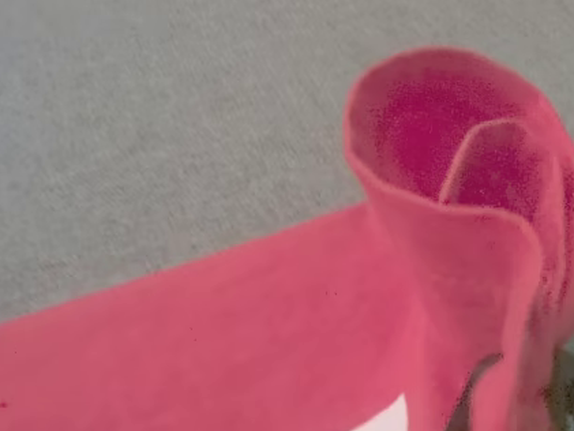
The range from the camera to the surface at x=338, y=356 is 14.3 cm.
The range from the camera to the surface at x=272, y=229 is 17.9 cm.
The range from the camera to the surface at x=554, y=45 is 21.4 cm.
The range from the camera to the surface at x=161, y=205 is 19.4 cm.
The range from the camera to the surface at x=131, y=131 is 21.9 cm.
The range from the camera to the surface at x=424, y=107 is 12.9 cm.
